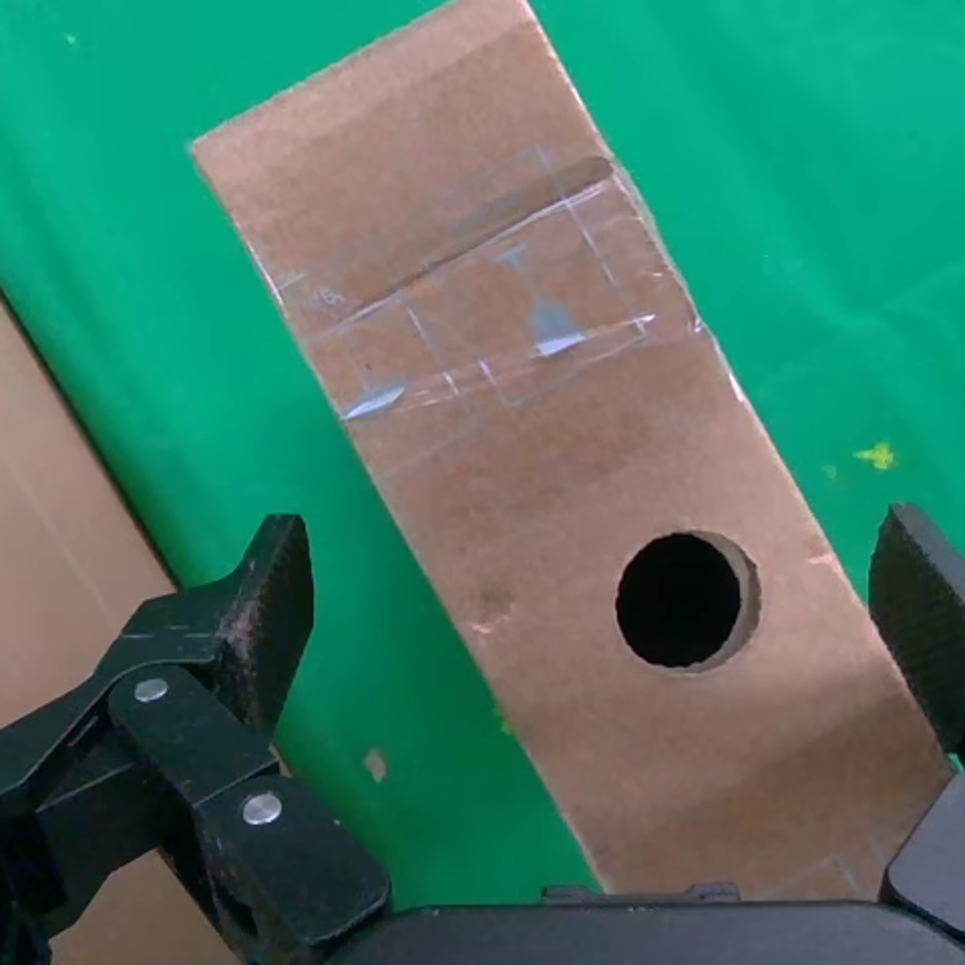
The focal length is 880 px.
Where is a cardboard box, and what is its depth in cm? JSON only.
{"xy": [592, 497], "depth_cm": 15.3}
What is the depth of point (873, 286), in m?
0.366
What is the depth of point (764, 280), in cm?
36.4
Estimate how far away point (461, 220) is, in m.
0.152
